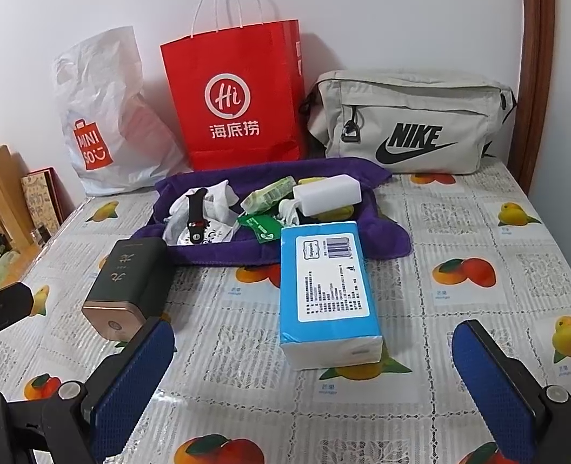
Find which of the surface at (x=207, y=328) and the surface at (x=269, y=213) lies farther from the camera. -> the surface at (x=269, y=213)
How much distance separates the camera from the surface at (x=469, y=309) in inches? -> 12.7 inches
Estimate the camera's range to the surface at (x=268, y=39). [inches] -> 18.6 inches
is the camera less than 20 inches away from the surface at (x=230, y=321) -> yes
